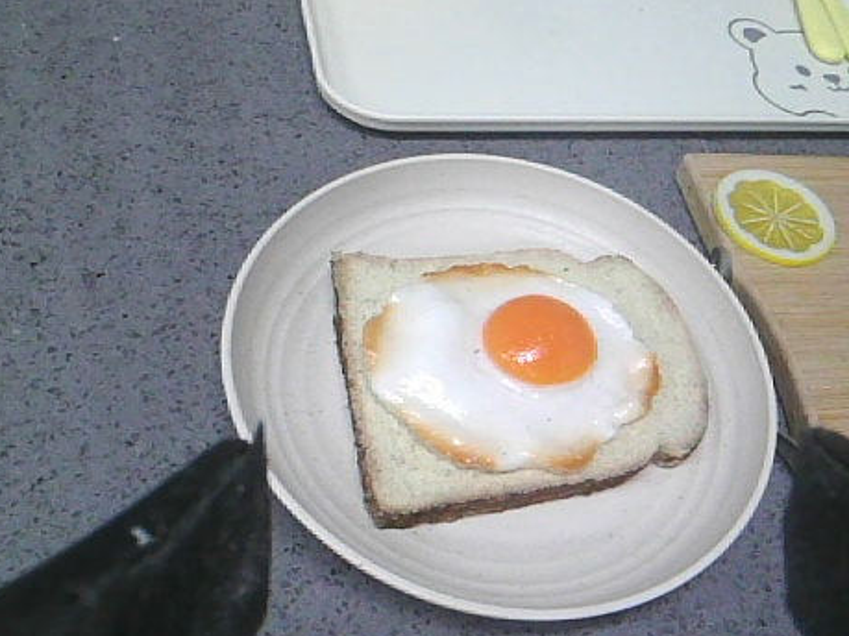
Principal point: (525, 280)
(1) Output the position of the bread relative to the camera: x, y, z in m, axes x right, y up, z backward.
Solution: (-0.035, -0.066, -0.291)
